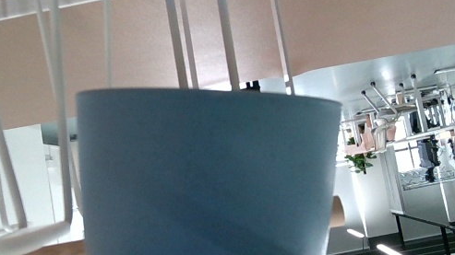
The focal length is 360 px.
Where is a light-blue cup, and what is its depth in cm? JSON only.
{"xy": [208, 184], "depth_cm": 7.7}
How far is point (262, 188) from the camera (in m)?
0.08
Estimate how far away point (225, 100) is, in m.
0.07
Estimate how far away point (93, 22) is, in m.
0.29
